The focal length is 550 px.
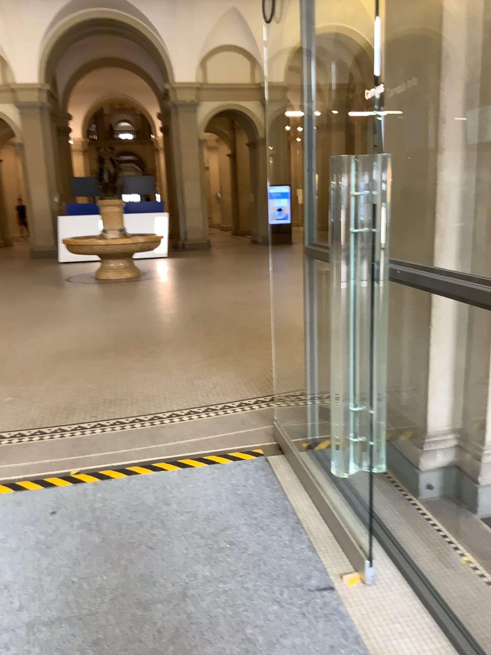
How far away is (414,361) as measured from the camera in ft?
8.90

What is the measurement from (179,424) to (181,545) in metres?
1.30

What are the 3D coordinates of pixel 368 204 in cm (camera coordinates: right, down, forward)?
(41, -41, 184)

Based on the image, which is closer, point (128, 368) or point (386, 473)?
point (386, 473)

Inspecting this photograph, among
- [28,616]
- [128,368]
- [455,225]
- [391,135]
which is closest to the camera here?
[28,616]

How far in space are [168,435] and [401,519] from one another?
154 cm

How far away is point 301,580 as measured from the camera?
2043 mm

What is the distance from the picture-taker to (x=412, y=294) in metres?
2.64

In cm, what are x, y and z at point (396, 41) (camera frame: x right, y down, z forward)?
(71, -134, 258)

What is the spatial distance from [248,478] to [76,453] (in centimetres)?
107

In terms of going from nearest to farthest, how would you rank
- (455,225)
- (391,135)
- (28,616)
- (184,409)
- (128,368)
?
(28,616), (455,225), (391,135), (184,409), (128,368)

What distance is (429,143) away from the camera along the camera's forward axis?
2.38 metres

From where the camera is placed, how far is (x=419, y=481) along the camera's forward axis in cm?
261

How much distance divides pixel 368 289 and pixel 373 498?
1130 millimetres

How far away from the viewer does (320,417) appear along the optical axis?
343 cm

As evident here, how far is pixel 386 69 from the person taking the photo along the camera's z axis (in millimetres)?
2682

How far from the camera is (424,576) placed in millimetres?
2057

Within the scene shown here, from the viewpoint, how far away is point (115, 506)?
261 centimetres

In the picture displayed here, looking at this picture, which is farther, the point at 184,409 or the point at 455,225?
the point at 184,409

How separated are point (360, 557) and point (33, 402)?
111 inches

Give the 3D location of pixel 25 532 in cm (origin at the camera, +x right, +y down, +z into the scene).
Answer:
(-99, 92, 245)

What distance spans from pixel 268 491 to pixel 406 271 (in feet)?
4.58

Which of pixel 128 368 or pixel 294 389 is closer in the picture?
pixel 294 389
